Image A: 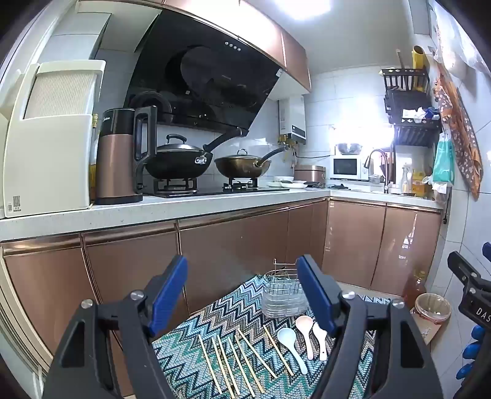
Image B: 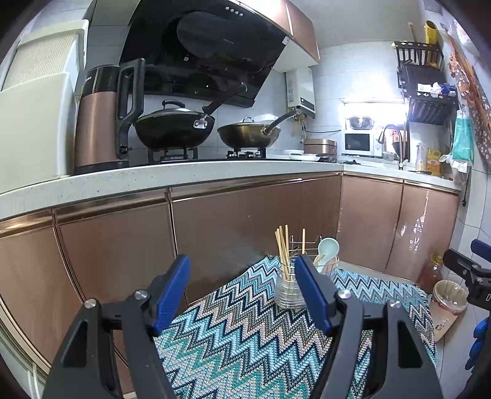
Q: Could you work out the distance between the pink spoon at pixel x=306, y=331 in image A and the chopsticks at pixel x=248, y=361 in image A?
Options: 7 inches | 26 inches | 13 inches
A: 7 inches
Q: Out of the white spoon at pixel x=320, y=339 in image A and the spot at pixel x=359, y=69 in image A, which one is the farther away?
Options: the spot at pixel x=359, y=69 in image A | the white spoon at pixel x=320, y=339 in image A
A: the spot at pixel x=359, y=69 in image A
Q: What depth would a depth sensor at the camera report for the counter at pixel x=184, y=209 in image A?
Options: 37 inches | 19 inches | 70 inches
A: 19 inches
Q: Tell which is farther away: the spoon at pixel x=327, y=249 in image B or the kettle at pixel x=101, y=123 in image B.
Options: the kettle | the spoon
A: the spoon
